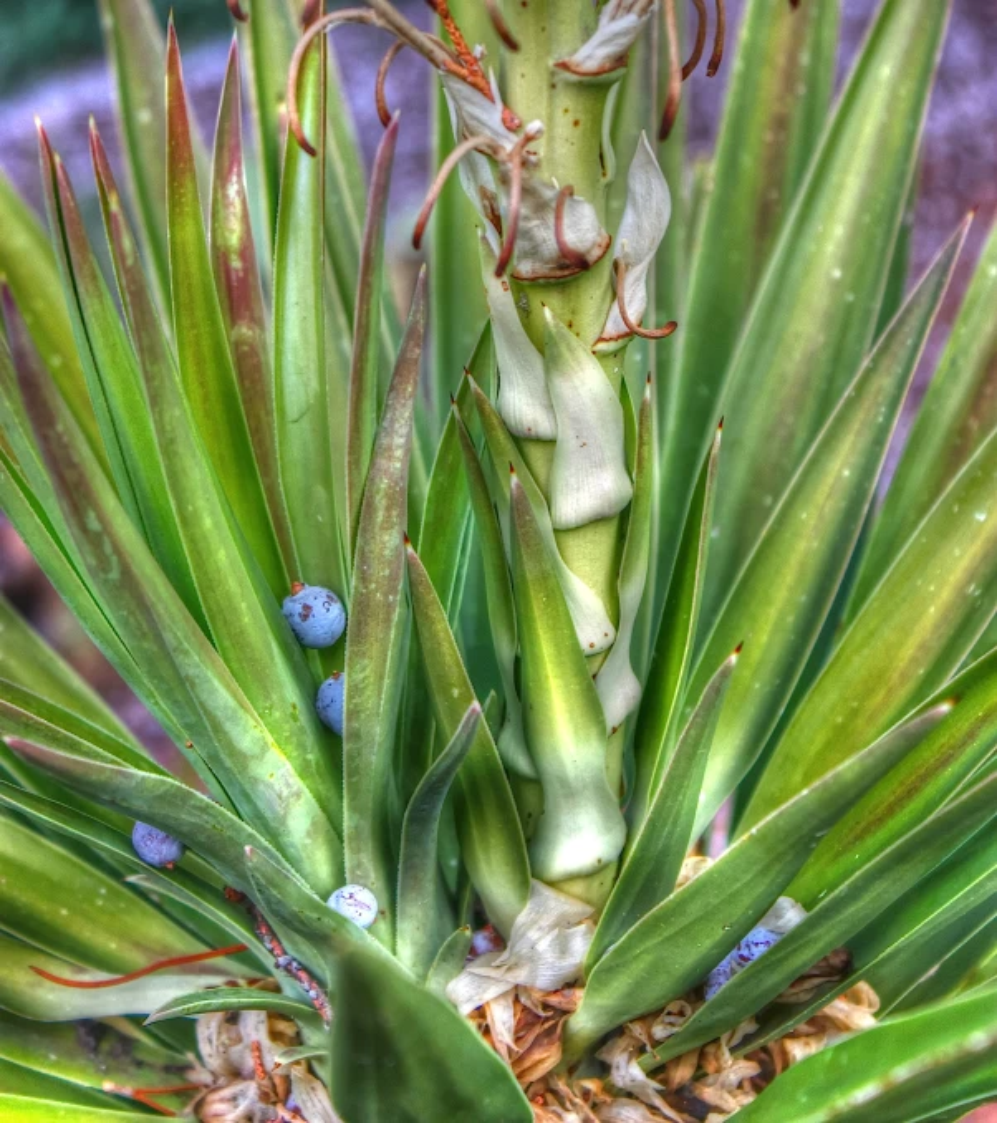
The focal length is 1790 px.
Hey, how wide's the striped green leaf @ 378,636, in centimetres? 0.8
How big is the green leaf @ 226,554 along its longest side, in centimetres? 11.4
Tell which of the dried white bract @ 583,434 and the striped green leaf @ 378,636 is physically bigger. striped green leaf
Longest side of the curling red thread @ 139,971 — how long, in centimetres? 3.4
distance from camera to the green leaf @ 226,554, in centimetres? 26.3
